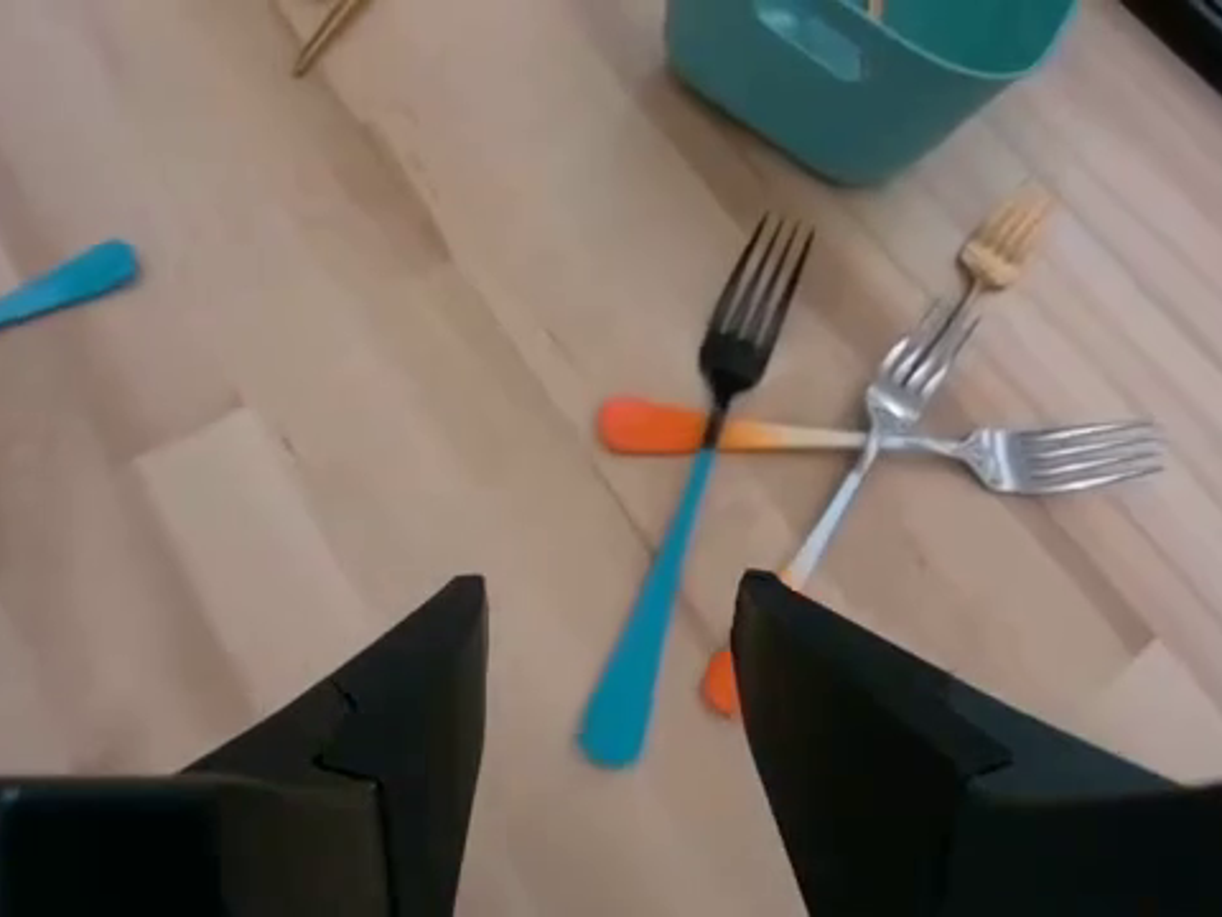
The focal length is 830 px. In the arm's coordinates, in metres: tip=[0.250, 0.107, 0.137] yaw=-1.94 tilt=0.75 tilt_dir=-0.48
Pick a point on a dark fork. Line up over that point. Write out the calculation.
Dark fork: at (754, 304)
Going straight down, the gripper lands at: (524, 716)
Error right in the picture ~ 0.089 m
Error up in the picture ~ 0.157 m
Picture right, in the arm's axes = (cos(yaw), sin(yaw)) = (cos(-1.94), sin(-1.94)) = (-0.361, -0.933)
Picture up, in the arm's axes = (-sin(yaw), cos(yaw)) = (0.933, -0.361)
Move = error right * picture right + error up * picture up = 0.089 * (-0.361, -0.933) + 0.157 * (0.933, -0.361) = (0.114, -0.140) m
New position = tip + move = (0.250, 0.107) + (0.114, -0.140) = (0.364, -0.033) m
Length of the move = sqrt(0.114**2 + (-0.140)**2) = 0.181 m
Lined up before moving (within 0.02 m)? 0.181 >= 0.02, so no
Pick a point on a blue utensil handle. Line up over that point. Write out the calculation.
Blue utensil handle: at (103, 268)
Going straight down, the gripper lands at: (524, 716)
Error right in the picture ~ -0.151 m
Error up in the picture ~ 0.149 m
Picture right, in the arm's axes = (cos(yaw), sin(yaw)) = (cos(-1.94), sin(-1.94)) = (-0.361, -0.933)
Picture up, in the arm's axes = (-sin(yaw), cos(yaw)) = (0.933, -0.361)
Move = error right * picture right + error up * picture up = -0.151 * (-0.361, -0.933) + 0.149 * (0.933, -0.361) = (0.194, 0.087) m
New position = tip + move = (0.250, 0.107) + (0.194, 0.087) = (0.444, 0.194) m
Length of the move = sqrt(0.194**2 + 0.087**2) = 0.213 m
Lined up before moving (within 0.02 m)? 0.213 >= 0.02, so no
